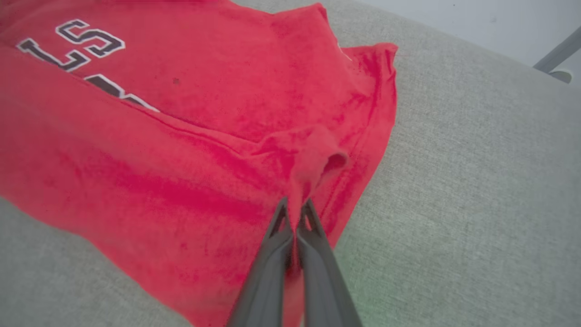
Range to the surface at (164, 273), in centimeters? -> Roughly 12.2 centimeters from the viewpoint.
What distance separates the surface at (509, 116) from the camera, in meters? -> Roughly 0.190 meters from the viewpoint.
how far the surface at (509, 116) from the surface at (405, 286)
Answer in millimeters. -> 178 millimeters
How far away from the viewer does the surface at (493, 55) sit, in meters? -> Roughly 0.225 meters from the viewpoint.
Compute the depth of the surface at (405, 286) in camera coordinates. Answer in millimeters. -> Roughly 133 millimeters.
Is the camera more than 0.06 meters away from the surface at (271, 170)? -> yes
